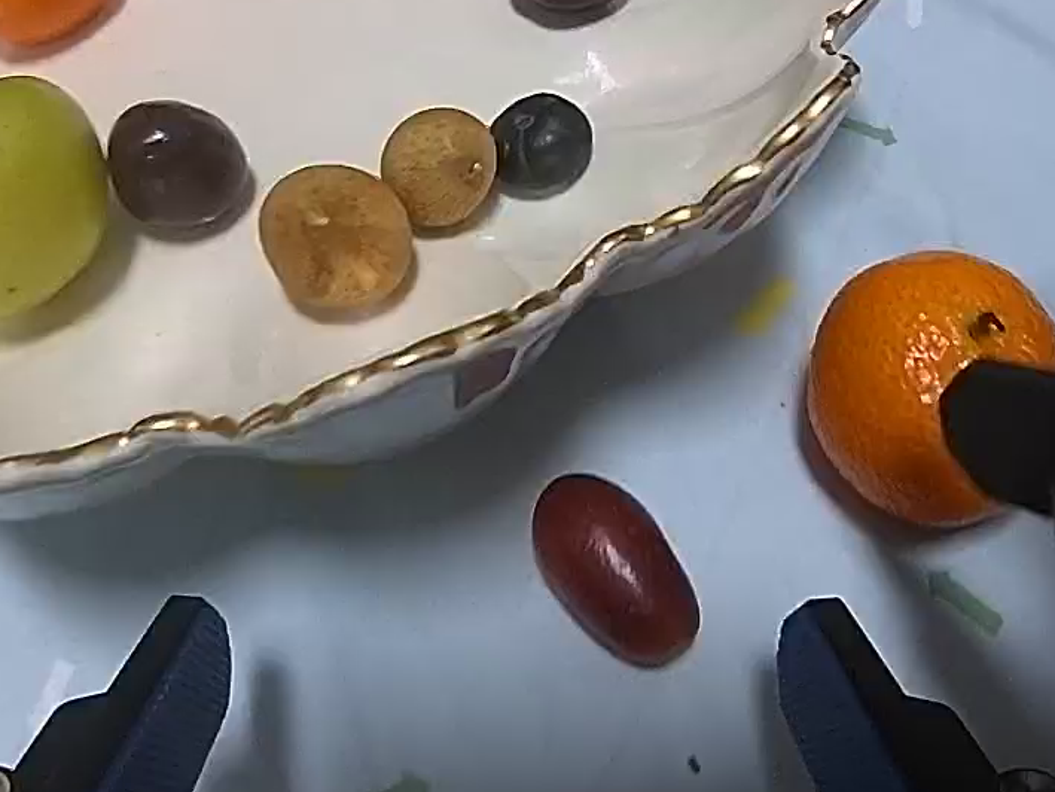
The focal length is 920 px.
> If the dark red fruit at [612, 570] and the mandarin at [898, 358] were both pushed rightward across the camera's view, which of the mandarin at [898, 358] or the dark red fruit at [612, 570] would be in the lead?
The mandarin
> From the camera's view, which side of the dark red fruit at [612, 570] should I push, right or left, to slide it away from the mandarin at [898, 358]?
Right
